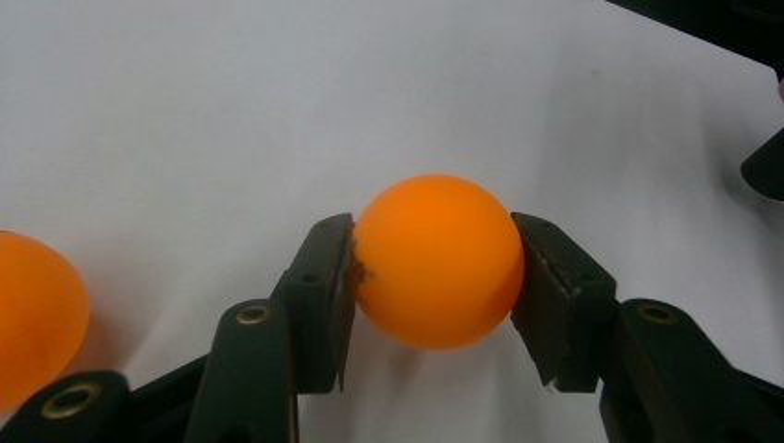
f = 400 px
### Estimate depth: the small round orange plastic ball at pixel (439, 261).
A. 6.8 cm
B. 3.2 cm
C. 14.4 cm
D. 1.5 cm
A

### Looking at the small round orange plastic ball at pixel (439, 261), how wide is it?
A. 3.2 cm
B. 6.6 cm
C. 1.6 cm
A

